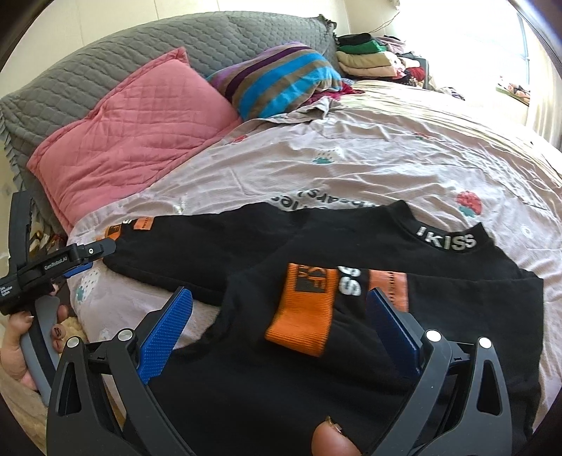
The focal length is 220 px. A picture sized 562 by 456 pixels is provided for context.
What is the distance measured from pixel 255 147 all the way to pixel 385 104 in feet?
2.03

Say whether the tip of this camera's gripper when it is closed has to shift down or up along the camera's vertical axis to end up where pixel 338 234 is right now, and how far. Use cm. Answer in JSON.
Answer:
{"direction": "up", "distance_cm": 3.2}

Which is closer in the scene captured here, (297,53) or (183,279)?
(183,279)

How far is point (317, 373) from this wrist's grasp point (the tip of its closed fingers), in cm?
8.5

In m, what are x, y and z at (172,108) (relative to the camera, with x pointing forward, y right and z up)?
(0.529, -0.330, 0.377)

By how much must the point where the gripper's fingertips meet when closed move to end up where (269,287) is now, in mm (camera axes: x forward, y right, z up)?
(82, -11, -21)

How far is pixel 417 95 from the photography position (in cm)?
83.5

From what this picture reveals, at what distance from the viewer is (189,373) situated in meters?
0.14

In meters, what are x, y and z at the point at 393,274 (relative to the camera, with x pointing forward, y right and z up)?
(0.199, 0.118, -0.045)

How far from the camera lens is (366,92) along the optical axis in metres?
0.89

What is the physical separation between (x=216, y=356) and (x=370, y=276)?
163mm

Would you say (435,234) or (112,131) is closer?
(435,234)

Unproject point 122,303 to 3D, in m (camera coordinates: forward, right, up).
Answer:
(0.223, -0.213, -0.099)

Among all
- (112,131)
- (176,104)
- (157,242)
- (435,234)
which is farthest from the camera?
(176,104)

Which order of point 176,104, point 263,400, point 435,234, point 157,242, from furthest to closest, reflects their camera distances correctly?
point 176,104, point 157,242, point 435,234, point 263,400

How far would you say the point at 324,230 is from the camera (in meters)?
0.26

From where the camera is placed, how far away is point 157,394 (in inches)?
4.77

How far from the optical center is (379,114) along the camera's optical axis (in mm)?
517

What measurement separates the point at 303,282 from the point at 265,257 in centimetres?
5.7

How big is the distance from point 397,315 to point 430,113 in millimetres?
906

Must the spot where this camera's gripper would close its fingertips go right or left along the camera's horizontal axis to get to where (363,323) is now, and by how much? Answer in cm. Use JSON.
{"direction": "right", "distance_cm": 7.4}

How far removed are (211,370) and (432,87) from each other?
8.999 feet

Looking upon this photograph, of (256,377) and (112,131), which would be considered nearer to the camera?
(256,377)

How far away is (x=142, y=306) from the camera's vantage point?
0.22 meters

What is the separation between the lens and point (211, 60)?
66.4 centimetres

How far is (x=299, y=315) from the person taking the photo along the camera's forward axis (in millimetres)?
181

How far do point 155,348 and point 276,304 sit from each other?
14.2cm
